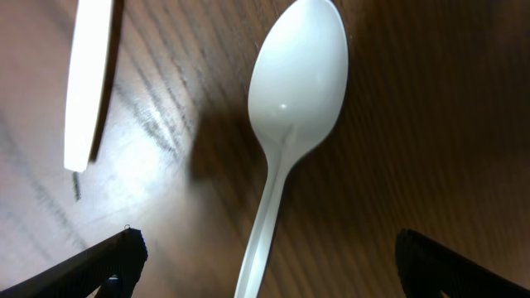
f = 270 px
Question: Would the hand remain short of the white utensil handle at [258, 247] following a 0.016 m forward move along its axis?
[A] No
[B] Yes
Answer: B

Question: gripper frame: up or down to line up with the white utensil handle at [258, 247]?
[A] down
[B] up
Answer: A

